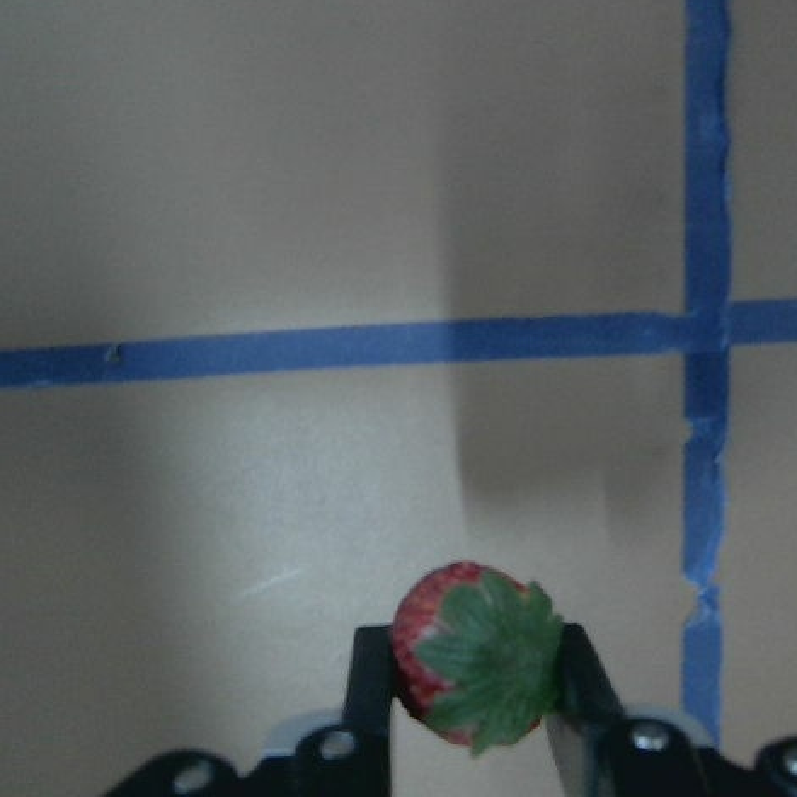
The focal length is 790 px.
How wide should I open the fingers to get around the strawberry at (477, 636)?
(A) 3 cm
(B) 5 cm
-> A
